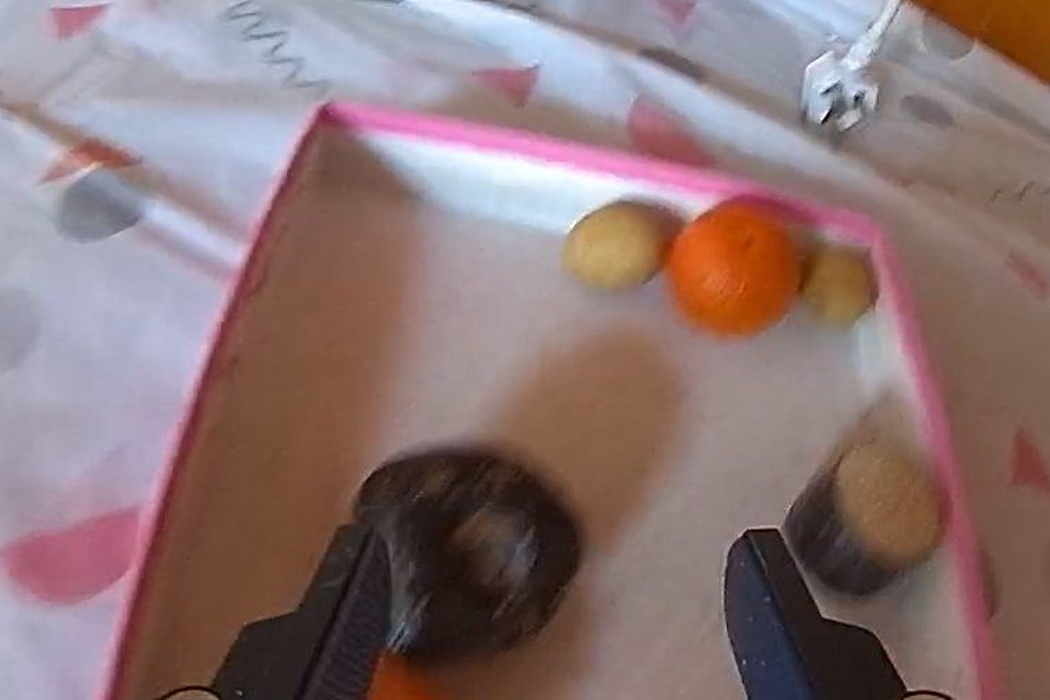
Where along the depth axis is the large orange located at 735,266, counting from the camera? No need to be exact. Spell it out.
two hundred thirty-nine millimetres

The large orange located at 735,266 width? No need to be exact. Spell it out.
thirty-eight millimetres

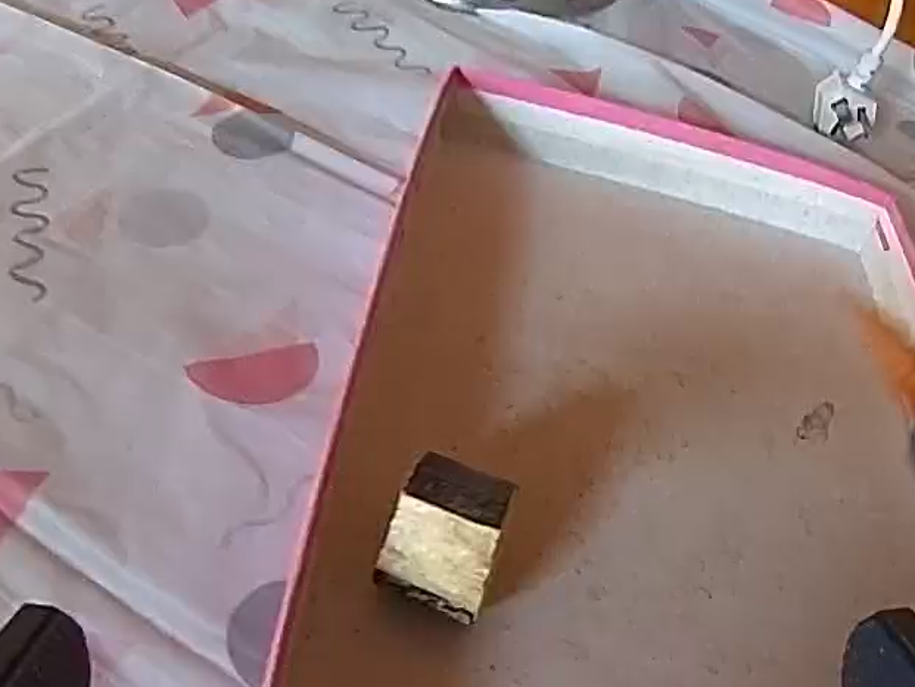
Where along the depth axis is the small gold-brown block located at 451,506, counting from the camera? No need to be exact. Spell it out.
one hundred ninety-three millimetres

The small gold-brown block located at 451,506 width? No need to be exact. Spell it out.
twenty-four millimetres

